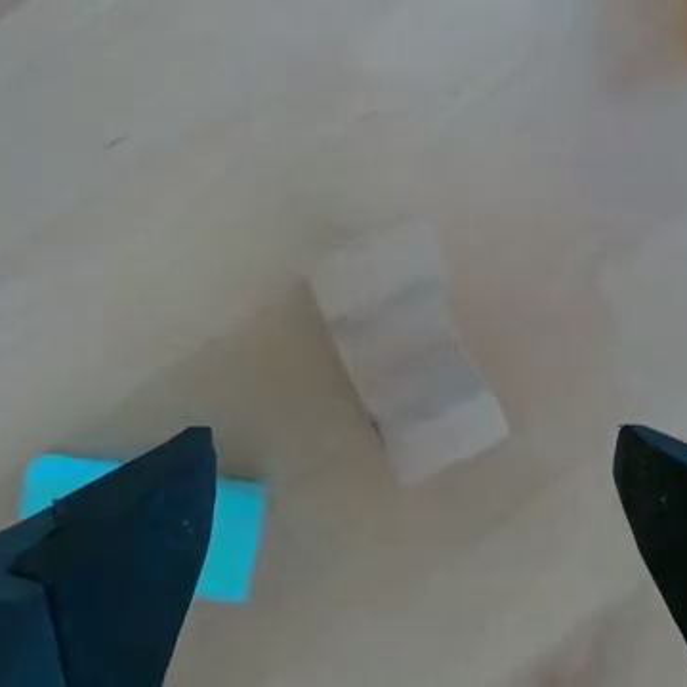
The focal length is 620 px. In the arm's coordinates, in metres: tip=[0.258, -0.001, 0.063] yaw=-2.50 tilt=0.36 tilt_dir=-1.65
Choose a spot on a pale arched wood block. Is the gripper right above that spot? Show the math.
Pale arched wood block: pixel (409, 373)
Where the gripper would land: (332, 398)
Gap right in the image ≈ 0.022 m
Gap up in the image ≈ 0.006 m
Image right, in the arm's axes = (cos(yaw), sin(yaw)) = (cos(-2.50), sin(-2.50)) = (-0.801, -0.598)
Image up, in the arm's axes = (-sin(yaw), cos(yaw)) = (0.598, -0.801)
Move = gap right * image right + gap up * image up = 0.022 * (-0.801, -0.598) + 0.006 * (0.598, -0.801) = (-0.014, -0.018) m
Goal = tip + move = (0.258, -0.001) + (-0.014, -0.018) = (0.244, -0.019) m
Distance to move = sqrt((-0.014)^2 + (-0.018)^2) = 0.023 m
Lined up (within 0.02 m)? 0.023 >= 0.02, so no
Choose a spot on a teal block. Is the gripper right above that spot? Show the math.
Teal block: pixel (233, 542)
Where the gripper would land: (332, 398)
Gap right in the image ≈ -0.028 m
Gap up in the image ≈ -0.038 m
Image right, in the arm's axes = (cos(yaw), sin(yaw)) = (cos(-2.50), sin(-2.50)) = (-0.801, -0.598)
Image up, in the arm's axes = (-sin(yaw), cos(yaw)) = (0.598, -0.801)
Move = gap right * image right + gap up * image up = -0.028 * (-0.801, -0.598) + (-0.038) * (0.598, -0.801) = (0.000, 0.047) m
Goal = tip + move = (0.258, -0.001) + (0.000, 0.047) = (0.258, 0.046) m
Distance to move = sqrt(0.000^2 + 0.047^2) = 0.047 m
Lined up (within 0.02 m)? 0.047 >= 0.02, so no
